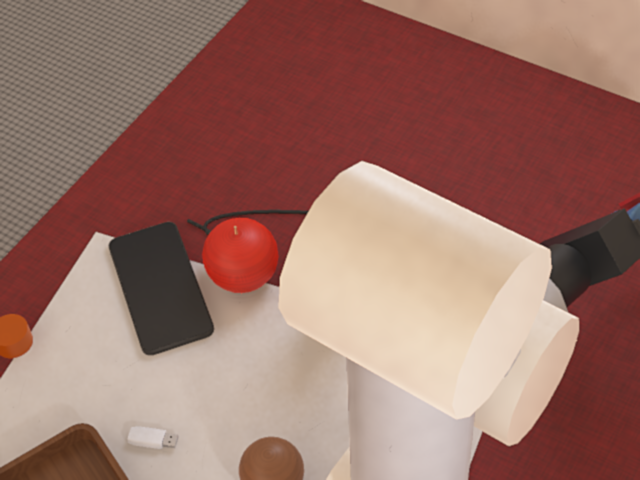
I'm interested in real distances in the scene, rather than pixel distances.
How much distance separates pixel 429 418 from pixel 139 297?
0.522 meters

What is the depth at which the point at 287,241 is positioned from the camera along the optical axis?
126.2 cm

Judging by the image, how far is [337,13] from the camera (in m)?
1.471

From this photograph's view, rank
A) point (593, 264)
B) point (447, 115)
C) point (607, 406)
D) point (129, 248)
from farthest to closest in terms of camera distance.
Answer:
point (447, 115)
point (129, 248)
point (607, 406)
point (593, 264)

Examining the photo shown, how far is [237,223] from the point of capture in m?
1.194

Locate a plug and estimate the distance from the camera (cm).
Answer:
[151, 438], 112.0 cm

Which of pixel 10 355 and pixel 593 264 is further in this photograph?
pixel 10 355

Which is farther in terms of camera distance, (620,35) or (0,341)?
(620,35)

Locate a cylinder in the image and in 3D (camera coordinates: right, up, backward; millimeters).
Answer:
(14, 336), at (-291, -92, -1182)

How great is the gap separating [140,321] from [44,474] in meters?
0.175

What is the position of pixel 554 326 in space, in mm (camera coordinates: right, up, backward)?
(171, -63, -907)

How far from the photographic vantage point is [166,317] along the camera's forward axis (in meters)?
1.202

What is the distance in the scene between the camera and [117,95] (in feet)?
7.716

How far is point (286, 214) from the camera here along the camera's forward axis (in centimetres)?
128.4

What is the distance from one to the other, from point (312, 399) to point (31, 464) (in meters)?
0.259

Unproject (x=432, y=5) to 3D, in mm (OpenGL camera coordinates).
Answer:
(129, 269, -1422)

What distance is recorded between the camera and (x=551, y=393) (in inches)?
38.68

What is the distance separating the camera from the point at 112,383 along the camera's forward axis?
1169mm

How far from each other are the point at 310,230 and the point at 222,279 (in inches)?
19.57
